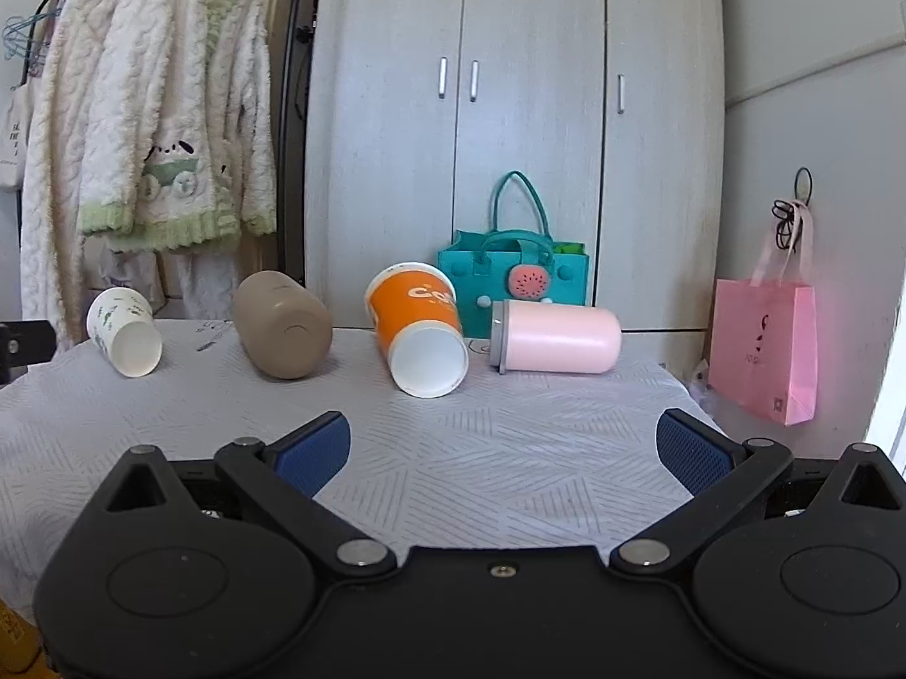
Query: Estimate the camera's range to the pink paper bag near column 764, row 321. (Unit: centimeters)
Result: Approximately 88.0 centimeters.
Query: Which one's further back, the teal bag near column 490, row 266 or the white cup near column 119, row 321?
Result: The more distant is the teal bag.
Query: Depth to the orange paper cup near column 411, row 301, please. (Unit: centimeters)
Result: I'd say 38.3 centimeters.
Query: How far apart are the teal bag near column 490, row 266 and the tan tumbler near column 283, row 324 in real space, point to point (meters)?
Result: approx 0.603 meters
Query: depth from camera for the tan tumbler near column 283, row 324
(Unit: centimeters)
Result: 34.2 centimeters, roughly.
